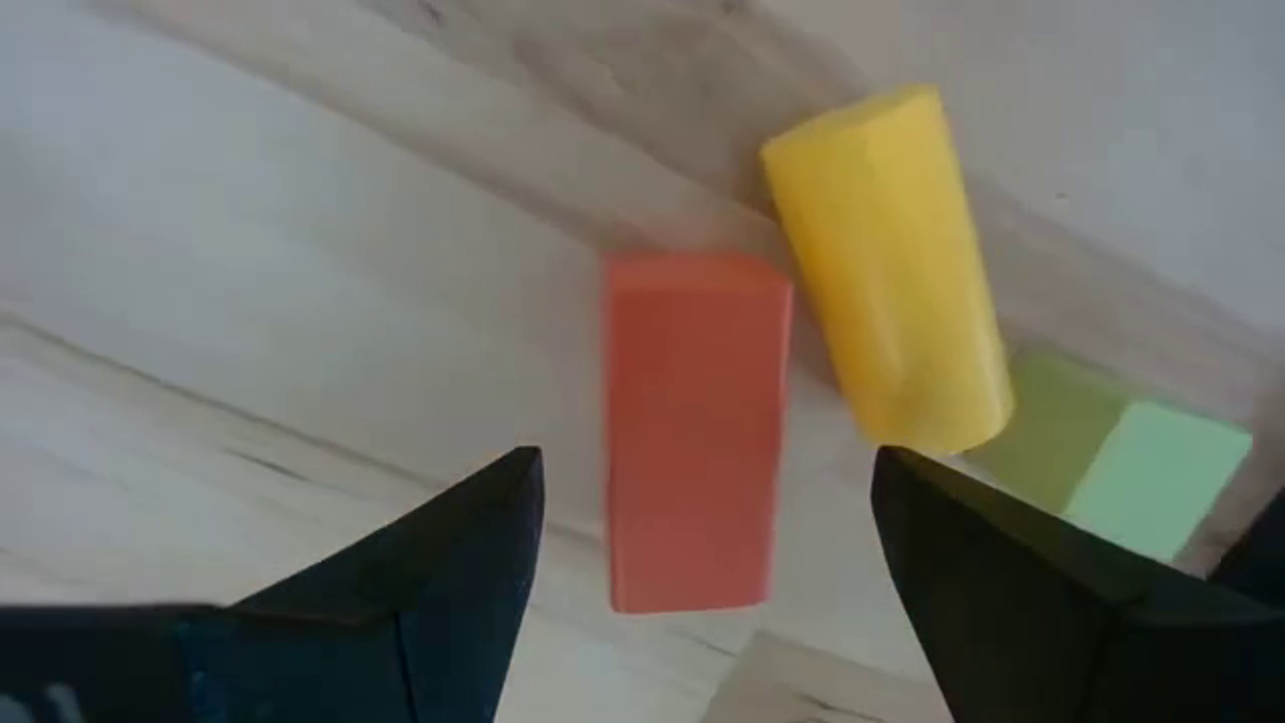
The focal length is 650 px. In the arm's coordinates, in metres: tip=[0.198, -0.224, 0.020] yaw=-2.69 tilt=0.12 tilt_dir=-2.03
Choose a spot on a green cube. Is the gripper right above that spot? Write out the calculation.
Green cube: at (1121, 462)
Going straight down, the gripper lands at: (711, 476)
Error right in the image ~ 0.079 m
Error up in the image ~ -0.002 m
Image right, in the arm's axes = (cos(yaw), sin(yaw)) = (cos(-2.69), sin(-2.69)) = (-0.900, -0.436)
Image up, in the arm's axes = (-sin(yaw), cos(yaw)) = (0.436, -0.900)
Move = error right * image right + error up * image up = 0.079 * (-0.900, -0.436) + (-0.002) * (0.436, -0.900) = (-0.072, -0.033) m
Goal = tip + move = (0.198, -0.224) + (-0.072, -0.033) = (0.126, -0.257) m
Length of the move = sqrt((-0.072)**2 + (-0.033)**2) = 0.079 m
Lined up (within 0.02 m)? 0.079 >= 0.02, so no
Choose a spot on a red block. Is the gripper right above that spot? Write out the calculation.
Red block: at (697, 304)
Going straight down, the gripper lands at: (711, 476)
Error right in the image ~ -0.003 m
Error up in the image ~ 0.030 m
Image right, in the arm's axes = (cos(yaw), sin(yaw)) = (cos(-2.69), sin(-2.69)) = (-0.900, -0.436)
Image up, in the arm's axes = (-sin(yaw), cos(yaw)) = (0.436, -0.900)
Move = error right * image right + error up * image up = -0.003 * (-0.900, -0.436) + 0.030 * (0.436, -0.900) = (0.016, -0.026) m
Goal = tip + move = (0.198, -0.224) + (0.016, -0.026) = (0.214, -0.250) m
Length of the move = sqrt(0.016**2 + (-0.026)**2) = 0.031 m
Lined up (within 0.02 m)? 0.031 >= 0.02, so no
